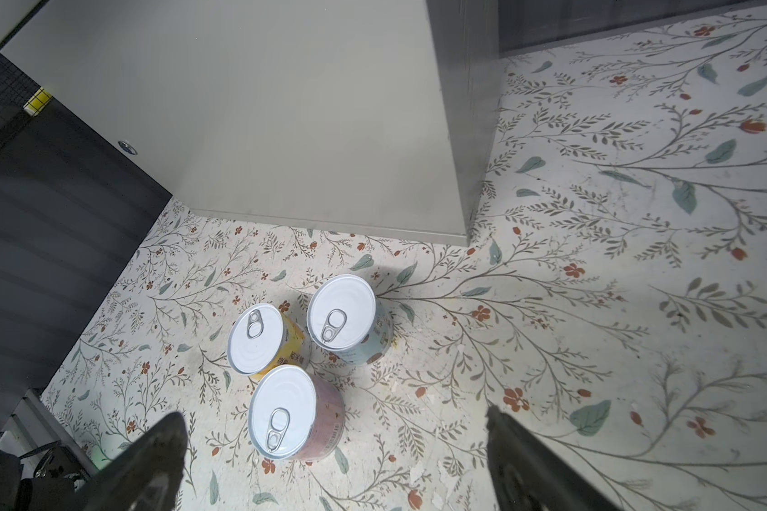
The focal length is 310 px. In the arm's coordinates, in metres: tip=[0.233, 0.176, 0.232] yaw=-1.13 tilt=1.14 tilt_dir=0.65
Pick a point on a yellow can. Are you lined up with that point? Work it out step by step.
Yellow can: pixel (265, 340)
Going straight down, the gripper lands at: (445, 468)
Gap right in the image: about -0.157 m
Gap up in the image: about 0.110 m
Image right, in the arm's axes = (cos(yaw), sin(yaw)) = (cos(-1.13), sin(-1.13)) = (0.427, -0.904)
Image up, in the arm's axes = (-sin(yaw), cos(yaw)) = (0.904, 0.427)
Move = gap right * image right + gap up * image up = -0.157 * (0.427, -0.904) + 0.110 * (0.904, 0.427) = (0.032, 0.189) m
New position = tip + move = (0.233, 0.176) + (0.032, 0.189) = (0.265, 0.365) m
Length of the move = sqrt(0.032^2 + 0.189^2) = 0.192 m
Lined up (within 0.02 m)? 0.192 >= 0.02, so no
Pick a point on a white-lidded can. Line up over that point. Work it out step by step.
White-lidded can: pixel (295, 409)
Going straight down, the gripper lands at: (445, 468)
Gap right in the image: about -0.114 m
Gap up in the image: about 0.044 m
Image right, in the arm's axes = (cos(yaw), sin(yaw)) = (cos(-1.13), sin(-1.13)) = (0.427, -0.904)
Image up, in the arm's axes = (-sin(yaw), cos(yaw)) = (0.904, 0.427)
Move = gap right * image right + gap up * image up = -0.114 * (0.427, -0.904) + 0.044 * (0.904, 0.427) = (-0.009, 0.122) m
New position = tip + move = (0.233, 0.176) + (-0.009, 0.122) = (0.224, 0.298) m
Length of the move = sqrt((-0.009)^2 + 0.122^2) = 0.122 m
Lined up to begin with (within 0.02 m)? 0.122 >= 0.02, so no
